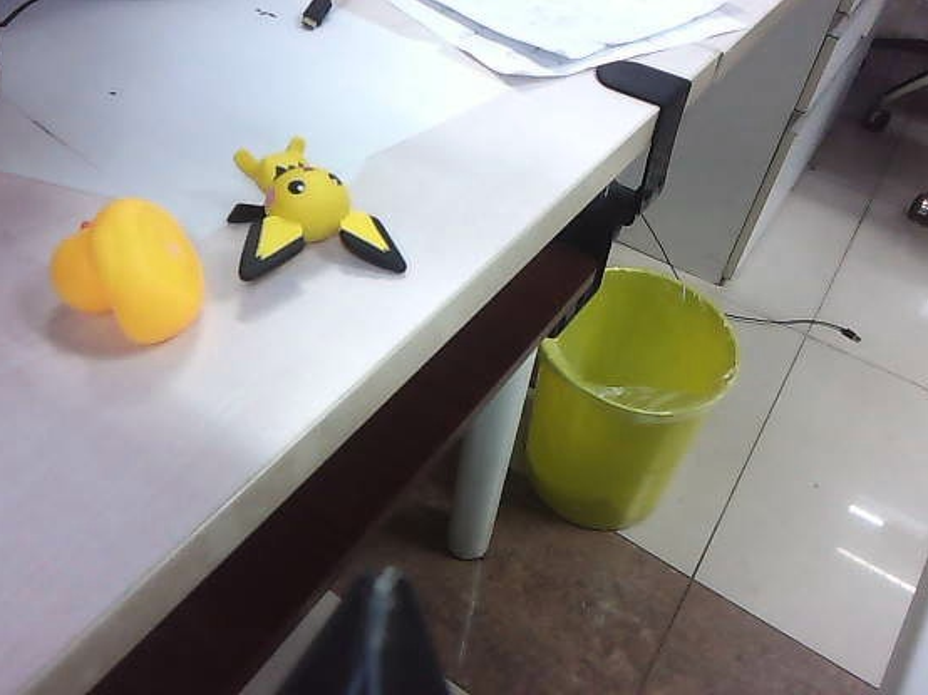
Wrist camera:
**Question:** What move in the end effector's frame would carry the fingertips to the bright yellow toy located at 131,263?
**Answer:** left: 3.7 in, then down: 1.1 in, then forward: 5.8 in

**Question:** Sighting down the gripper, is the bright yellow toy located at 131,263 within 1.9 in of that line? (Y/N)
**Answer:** N

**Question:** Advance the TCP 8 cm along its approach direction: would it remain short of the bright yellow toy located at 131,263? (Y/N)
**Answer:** Y

